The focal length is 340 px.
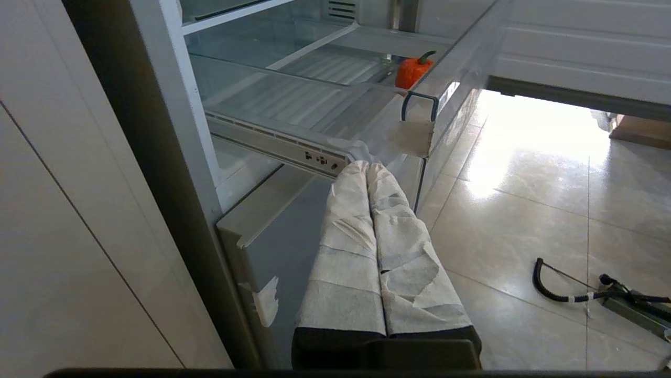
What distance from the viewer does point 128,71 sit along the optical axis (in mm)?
298
